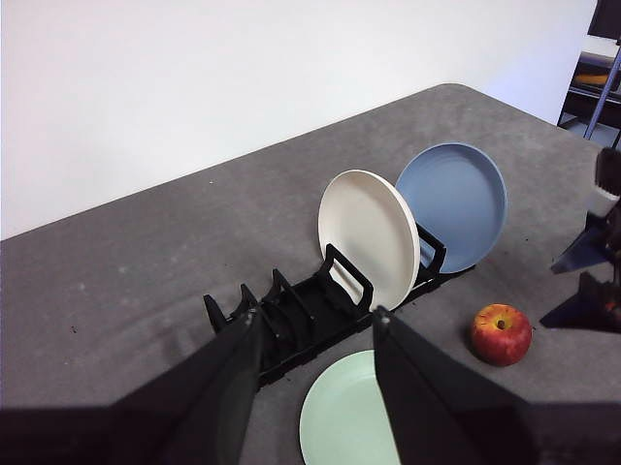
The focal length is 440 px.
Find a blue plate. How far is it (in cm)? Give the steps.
Location: (451, 186)
Edge pixels: (430, 147), (487, 253)
Apparent size = √((487 - 430)² + (253 - 147)²) = 120 px
True size ≈ 18.5 cm
Depth = focal length · true size / apparent size = 440 · 18.5 / 120 = 67.8 cm
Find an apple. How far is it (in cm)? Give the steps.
Location: (501, 331)
Edge pixels: (489, 362), (512, 307)
Apparent size = √((512 - 489)² + (362 - 307)²) = 60 px
True size ≈ 7.7 cm
Depth = focal length · true size / apparent size = 440 · 7.7 / 60 = 56.5 cm
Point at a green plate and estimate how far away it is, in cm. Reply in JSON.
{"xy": [343, 418], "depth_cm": 53.0}
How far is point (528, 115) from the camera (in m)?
1.038
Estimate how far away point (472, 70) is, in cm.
122.1
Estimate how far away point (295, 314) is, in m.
0.620
